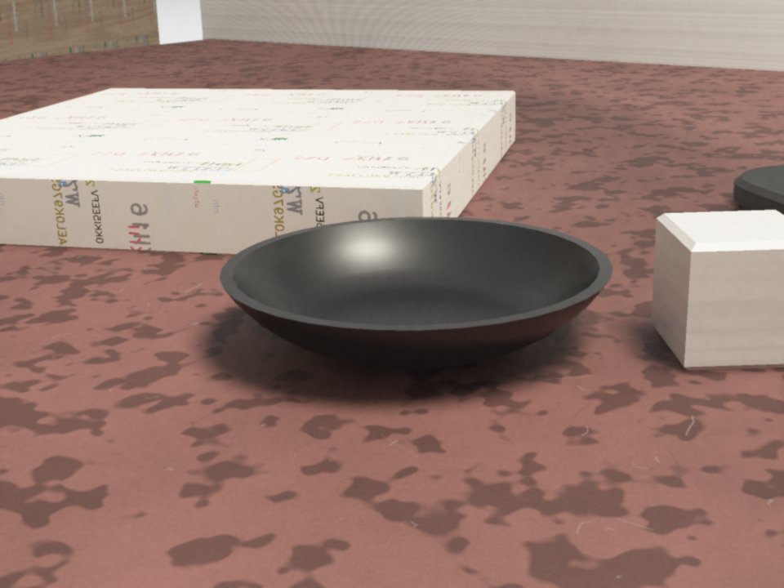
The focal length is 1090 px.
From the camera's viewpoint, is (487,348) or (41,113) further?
(41,113)

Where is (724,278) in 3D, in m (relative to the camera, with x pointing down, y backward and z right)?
(-0.003, -0.233, 0.071)

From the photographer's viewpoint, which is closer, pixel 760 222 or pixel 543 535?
pixel 543 535

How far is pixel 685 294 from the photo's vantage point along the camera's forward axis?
0.776 feet

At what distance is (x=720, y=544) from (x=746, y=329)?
76mm

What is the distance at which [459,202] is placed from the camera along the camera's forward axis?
1.238 ft

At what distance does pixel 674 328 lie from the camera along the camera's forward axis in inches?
9.71

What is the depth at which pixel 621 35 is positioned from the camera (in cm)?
81.1

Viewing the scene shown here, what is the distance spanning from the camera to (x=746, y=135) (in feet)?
1.681

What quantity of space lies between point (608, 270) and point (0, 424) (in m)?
0.137

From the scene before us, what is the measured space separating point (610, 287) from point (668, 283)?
0.049 metres

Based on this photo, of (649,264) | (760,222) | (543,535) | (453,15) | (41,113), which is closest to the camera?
(543,535)

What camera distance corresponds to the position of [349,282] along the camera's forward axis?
289mm

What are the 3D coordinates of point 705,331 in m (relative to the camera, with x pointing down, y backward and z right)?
(0.008, -0.237, 0.068)

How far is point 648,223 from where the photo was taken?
364mm

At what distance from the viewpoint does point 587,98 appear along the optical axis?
64.1 cm

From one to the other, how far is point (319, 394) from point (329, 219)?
103mm

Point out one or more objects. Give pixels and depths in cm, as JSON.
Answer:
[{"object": "bowl", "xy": [416, 288], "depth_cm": 28.9}]
